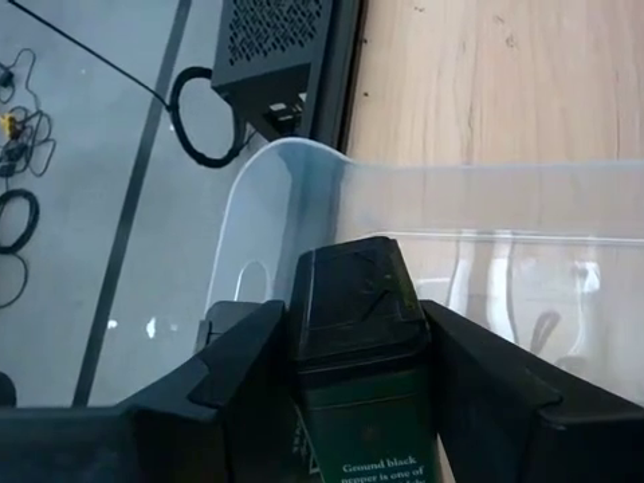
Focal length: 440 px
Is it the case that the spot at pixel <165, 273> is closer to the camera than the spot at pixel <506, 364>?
no
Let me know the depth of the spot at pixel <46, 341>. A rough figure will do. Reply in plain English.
1.5 m from the camera.
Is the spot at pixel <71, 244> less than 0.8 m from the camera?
no
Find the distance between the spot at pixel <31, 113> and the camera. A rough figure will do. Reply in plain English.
About 1.9 m from the camera.
